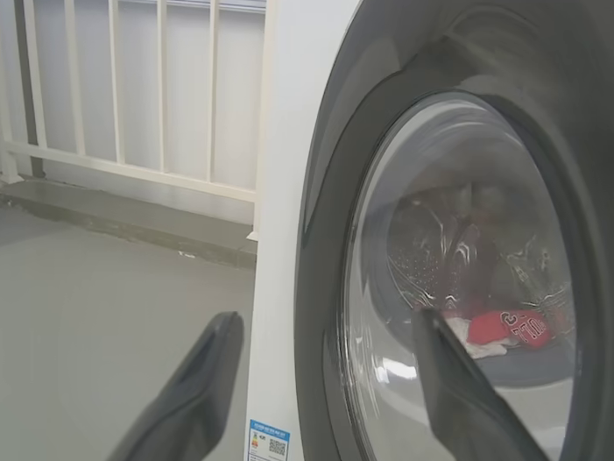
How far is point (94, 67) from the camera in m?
1.333

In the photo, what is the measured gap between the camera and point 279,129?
0.460 metres

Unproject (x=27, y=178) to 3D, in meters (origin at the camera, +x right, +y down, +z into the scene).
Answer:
(-1.048, -0.196, 1.633)

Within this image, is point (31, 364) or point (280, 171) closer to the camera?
point (280, 171)

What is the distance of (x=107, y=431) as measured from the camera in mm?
736

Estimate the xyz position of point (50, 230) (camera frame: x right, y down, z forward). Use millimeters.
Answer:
(-931, -1, 1574)

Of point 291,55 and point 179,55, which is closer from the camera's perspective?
point 291,55

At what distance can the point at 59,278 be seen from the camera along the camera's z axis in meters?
1.247

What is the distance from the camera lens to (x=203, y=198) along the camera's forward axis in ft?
4.973

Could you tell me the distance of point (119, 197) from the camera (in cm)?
160.9

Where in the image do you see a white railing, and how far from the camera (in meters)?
(161,80), 1.276 meters

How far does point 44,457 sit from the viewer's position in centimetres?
67.4

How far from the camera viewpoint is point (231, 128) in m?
1.276

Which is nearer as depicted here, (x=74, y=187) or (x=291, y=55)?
(x=291, y=55)

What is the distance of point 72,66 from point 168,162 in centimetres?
40.7

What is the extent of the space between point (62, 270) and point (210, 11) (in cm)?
85.5

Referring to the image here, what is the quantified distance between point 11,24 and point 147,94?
509 mm

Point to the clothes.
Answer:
(510, 328)

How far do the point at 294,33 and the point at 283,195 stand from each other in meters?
0.165
